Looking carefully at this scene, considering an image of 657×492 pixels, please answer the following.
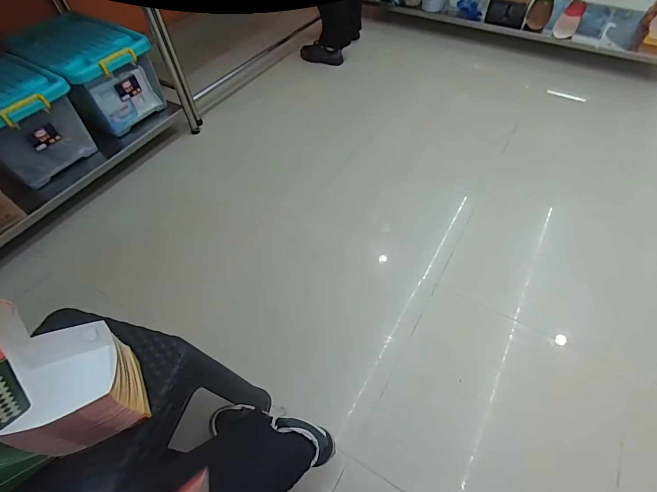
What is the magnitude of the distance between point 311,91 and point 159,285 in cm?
138.9

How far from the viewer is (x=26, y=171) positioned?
118.1 centimetres

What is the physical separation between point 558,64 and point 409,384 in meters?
2.17

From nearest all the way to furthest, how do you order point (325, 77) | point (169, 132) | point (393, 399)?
point (393, 399) < point (169, 132) < point (325, 77)

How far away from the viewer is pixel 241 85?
1.86m

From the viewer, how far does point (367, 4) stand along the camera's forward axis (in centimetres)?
231.3

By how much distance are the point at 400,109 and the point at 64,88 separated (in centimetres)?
177.6

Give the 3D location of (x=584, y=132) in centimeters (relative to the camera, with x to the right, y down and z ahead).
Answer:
(160.9, -70.9, 213.2)

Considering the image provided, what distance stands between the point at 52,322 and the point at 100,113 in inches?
40.85

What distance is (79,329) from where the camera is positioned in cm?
44.3

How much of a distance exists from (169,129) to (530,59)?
209.6cm

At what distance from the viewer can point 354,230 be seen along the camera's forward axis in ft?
7.25

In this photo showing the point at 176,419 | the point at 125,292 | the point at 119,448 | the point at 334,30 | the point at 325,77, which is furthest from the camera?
the point at 325,77

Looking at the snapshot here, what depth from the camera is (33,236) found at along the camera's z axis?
121.4 centimetres

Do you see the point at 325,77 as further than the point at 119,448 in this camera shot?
Yes

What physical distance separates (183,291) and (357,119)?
1.49 meters

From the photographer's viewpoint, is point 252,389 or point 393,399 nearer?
point 252,389

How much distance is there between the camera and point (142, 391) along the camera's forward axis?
50.8 cm

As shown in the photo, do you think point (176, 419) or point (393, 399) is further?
point (393, 399)

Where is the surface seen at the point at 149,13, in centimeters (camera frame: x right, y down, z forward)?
(-63.5, -82.9, 131.9)

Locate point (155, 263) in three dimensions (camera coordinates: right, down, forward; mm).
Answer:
(-740, 77, 1529)

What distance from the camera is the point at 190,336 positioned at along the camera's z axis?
156.7 centimetres

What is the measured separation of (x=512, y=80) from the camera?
7.195 feet
